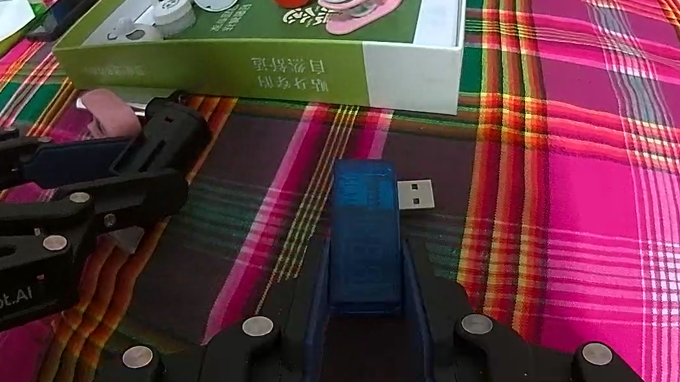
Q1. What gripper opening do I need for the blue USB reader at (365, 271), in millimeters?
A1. 21 mm

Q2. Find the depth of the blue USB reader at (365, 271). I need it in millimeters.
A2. 112 mm

